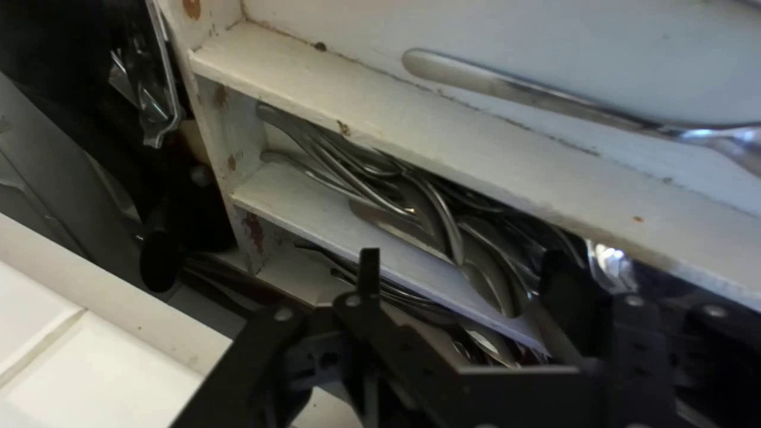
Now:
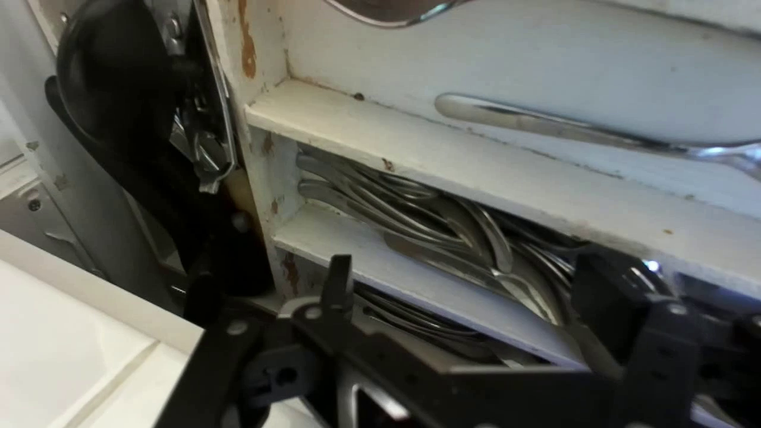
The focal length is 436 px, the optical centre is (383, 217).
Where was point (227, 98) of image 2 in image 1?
[166, 42]
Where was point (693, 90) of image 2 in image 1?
[684, 63]
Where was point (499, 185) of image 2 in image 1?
[463, 158]
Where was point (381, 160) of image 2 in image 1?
[336, 123]
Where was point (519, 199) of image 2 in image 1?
[484, 174]
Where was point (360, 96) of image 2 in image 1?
[322, 46]
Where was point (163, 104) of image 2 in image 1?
[99, 43]
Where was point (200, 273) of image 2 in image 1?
[155, 229]
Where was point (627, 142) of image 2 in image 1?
[606, 117]
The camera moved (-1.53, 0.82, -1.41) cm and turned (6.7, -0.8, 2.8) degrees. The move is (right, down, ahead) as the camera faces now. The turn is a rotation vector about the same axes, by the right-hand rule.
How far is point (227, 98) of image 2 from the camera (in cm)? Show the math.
Match in image 1: (166, 42)
Lens distortion: small
Without the rotation = (166, 42) rotated by (-6.7, 0.8, -2.8) degrees = (175, 110)
Shift in x = 175 - 227 = -52 px
Pixels from centre = 175 - 383 = -208 px
Depth = (focal length * move right - pixels from centre * move ahead) / shift = (436 * (-1.53) - (-208) * (-1.41)) / (-52) = (-667.08 - 293.28) / (-52) = -960.36 / (-52) = 18.5 cm
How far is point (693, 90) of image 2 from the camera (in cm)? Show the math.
Match in image 1: (684, 63)
Lens distortion: small
Without the rotation = (684, 63) rotated by (-6.7, 0.8, -2.8) degrees = (676, 103)
Shift in x = 676 - 693 = -17 px
Pixels from centre = 676 - 383 = 293 px
Depth = (focal length * move right - pixels from centre * move ahead) / shift = (436 * (-1.53) - 293 * (-1.41)) / (-17) = (-667.08 - (-413.13)) / (-17) = -253.95 / (-17) = 14.9 cm
